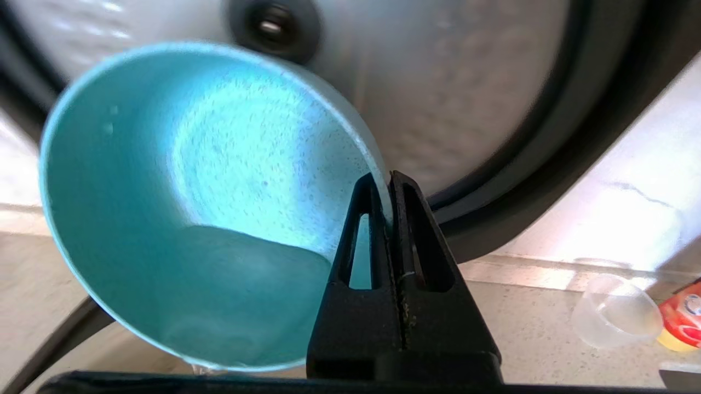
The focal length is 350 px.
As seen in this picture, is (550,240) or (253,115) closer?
(253,115)

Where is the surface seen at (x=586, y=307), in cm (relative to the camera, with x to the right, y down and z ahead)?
(31.4, 14.3, 46.5)

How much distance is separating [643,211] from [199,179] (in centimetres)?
46.3

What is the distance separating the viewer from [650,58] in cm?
12.2

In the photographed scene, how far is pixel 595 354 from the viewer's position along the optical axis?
16.38 inches

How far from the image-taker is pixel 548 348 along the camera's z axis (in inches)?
16.50

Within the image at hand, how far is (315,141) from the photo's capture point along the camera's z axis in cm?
14.9

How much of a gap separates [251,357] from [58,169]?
0.304 ft

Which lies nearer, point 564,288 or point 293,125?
point 293,125

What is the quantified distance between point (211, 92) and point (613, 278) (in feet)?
1.774

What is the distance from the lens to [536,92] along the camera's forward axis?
14.2cm

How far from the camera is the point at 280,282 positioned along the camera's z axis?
16.2 cm

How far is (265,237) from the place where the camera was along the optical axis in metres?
0.171

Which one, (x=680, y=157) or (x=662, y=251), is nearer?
(x=680, y=157)

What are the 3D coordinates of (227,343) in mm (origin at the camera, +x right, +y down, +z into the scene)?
(-49, 57, 139)

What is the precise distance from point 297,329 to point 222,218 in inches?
2.46

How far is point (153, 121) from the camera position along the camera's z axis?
0.436 ft

